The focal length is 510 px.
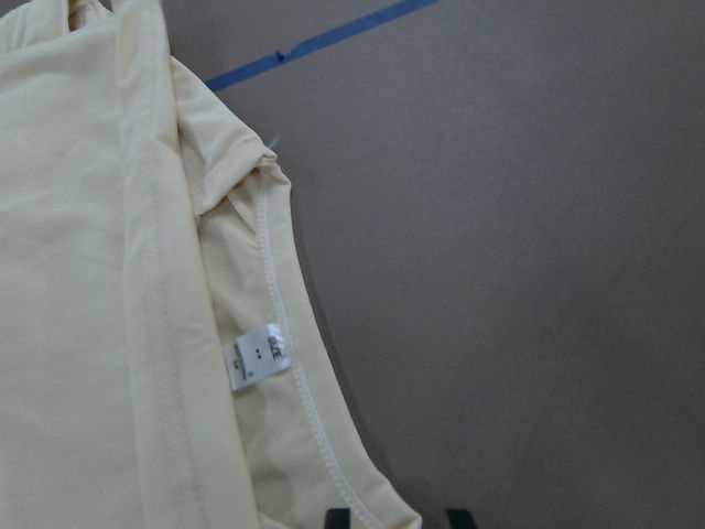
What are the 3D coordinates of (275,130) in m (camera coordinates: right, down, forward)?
(-0.040, -0.067, 0.259)

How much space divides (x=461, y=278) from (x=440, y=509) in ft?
0.29

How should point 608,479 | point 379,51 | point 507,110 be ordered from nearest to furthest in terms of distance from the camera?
point 608,479 → point 507,110 → point 379,51

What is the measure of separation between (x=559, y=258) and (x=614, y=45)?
0.365 feet

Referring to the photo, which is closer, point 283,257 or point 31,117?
point 283,257

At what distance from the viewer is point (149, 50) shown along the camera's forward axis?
0.914 ft

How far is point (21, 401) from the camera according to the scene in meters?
0.22

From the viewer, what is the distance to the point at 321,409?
0.20 metres

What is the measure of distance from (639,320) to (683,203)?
0.05 metres

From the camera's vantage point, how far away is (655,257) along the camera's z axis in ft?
0.65

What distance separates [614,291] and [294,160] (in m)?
0.15

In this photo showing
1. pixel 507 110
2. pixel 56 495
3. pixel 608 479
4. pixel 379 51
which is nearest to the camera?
pixel 608 479

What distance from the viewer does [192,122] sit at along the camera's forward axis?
10.18 inches

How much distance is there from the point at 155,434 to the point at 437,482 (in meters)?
0.11

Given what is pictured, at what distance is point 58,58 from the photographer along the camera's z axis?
299mm

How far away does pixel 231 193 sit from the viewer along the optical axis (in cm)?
24.4

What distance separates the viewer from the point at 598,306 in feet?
0.64

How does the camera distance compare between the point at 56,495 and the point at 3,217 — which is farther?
the point at 3,217

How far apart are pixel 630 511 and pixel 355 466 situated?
9.3 cm

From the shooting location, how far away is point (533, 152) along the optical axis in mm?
225

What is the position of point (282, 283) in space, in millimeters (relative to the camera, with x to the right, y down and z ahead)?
(-31, 9, 221)

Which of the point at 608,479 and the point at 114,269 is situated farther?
the point at 114,269

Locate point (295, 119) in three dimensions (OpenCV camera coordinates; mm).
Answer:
(-30, -73, 259)
